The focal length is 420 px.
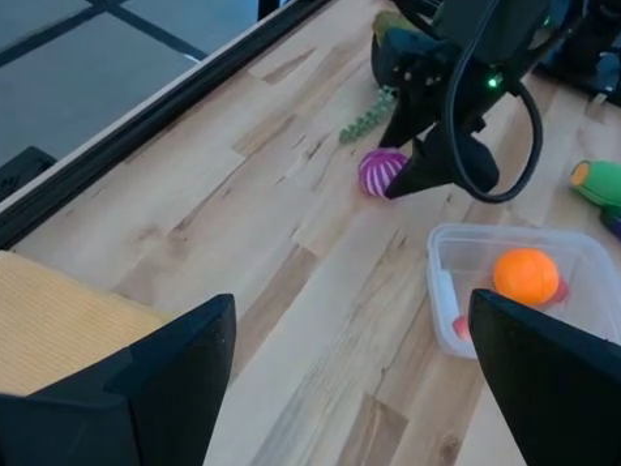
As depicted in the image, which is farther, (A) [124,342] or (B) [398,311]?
(B) [398,311]

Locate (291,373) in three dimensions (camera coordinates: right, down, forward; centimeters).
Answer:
(-1.5, 11.4, 33.9)

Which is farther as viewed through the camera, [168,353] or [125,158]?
[125,158]

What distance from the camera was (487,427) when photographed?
1.107 ft

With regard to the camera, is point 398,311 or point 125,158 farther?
point 125,158

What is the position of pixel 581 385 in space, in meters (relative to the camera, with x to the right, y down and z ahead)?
(0.043, 0.024, 0.067)

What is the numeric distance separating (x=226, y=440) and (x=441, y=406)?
0.172 m

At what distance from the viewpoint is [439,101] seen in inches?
13.97

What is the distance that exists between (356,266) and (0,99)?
1.816 m

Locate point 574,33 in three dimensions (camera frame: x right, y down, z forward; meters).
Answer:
(0.369, -0.279, 0.587)

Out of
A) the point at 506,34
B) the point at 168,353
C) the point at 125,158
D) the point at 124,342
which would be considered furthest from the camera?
the point at 125,158

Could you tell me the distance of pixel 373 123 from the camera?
51.0cm

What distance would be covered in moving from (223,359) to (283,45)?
1.830 feet

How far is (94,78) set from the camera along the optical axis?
175.0 centimetres

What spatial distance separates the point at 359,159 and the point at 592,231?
0.274 meters

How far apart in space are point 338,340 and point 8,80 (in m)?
1.934

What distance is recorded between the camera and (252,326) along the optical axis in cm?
35.6

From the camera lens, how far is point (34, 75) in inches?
67.46

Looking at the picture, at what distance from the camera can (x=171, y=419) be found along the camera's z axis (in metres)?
0.070

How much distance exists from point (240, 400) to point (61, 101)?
174.9 cm

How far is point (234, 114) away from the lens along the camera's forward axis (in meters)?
0.489

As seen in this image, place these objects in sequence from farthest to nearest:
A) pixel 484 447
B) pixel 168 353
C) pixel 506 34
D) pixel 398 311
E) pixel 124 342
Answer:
pixel 398 311, pixel 484 447, pixel 124 342, pixel 506 34, pixel 168 353

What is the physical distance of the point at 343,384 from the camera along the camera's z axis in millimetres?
341
